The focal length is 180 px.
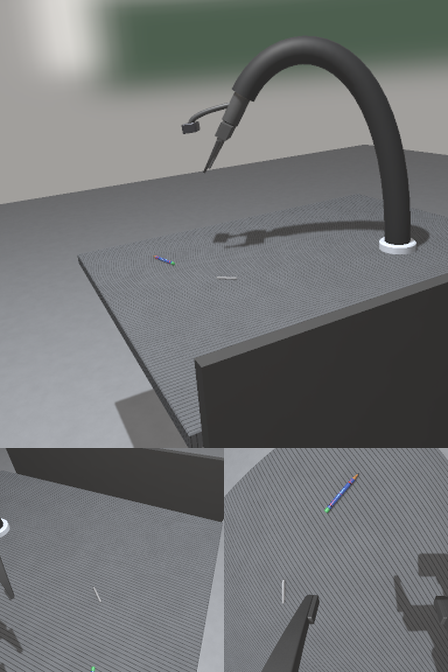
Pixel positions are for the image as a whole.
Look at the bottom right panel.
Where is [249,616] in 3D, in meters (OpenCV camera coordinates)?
(-0.206, 0.127, 0.387)

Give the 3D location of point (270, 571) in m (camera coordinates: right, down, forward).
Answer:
(-0.134, 0.023, 0.363)

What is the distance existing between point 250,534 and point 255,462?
1015 mm

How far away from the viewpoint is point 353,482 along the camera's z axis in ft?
1.01

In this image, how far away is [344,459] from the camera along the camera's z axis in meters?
0.31

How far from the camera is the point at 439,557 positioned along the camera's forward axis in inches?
11.47

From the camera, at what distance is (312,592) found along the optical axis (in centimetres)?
34.7

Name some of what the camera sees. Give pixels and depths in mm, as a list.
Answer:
- pen (340, 494): 313 mm

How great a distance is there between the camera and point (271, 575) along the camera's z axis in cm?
36.3

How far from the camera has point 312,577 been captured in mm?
344

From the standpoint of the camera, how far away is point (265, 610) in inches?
14.73

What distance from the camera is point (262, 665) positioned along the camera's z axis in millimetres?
396
